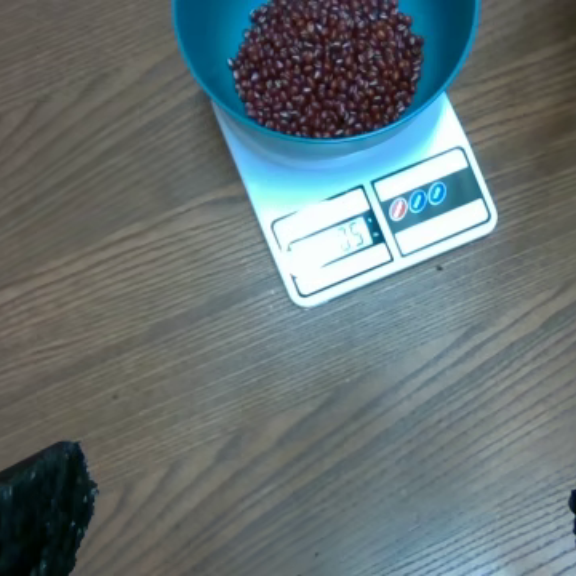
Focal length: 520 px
Prompt: where's the bright-blue bowl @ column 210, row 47 from the tool tip, lateral vertical and depth
A rough figure will do.
Response: Left 8 cm, up 7 cm, forward 28 cm.

Prompt: In this wrist-cam shot, is the white scale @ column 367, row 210 on the left or the right side of the fingers?
Response: Right.

Prompt: Depth reading at the white scale? A rough figure will do.
Response: 35 cm.

